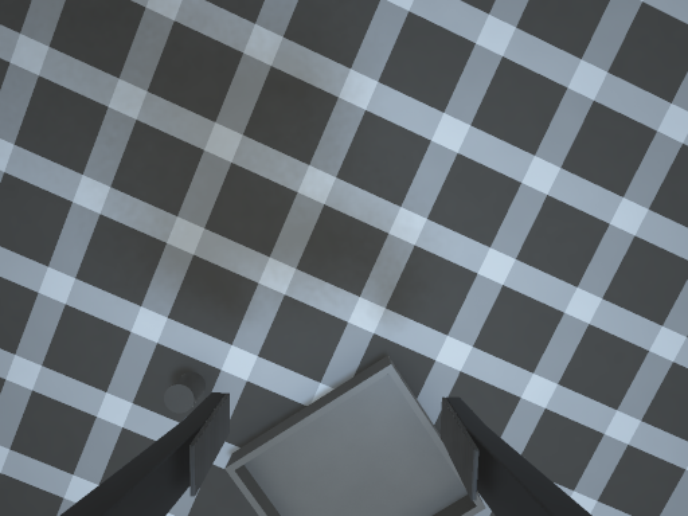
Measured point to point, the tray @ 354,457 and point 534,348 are 13 centimetres apart.
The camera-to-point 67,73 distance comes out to 19 centimetres.
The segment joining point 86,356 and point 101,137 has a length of 13 centimetres.
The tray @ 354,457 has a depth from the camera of 21 centimetres.
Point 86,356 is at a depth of 21 centimetres.
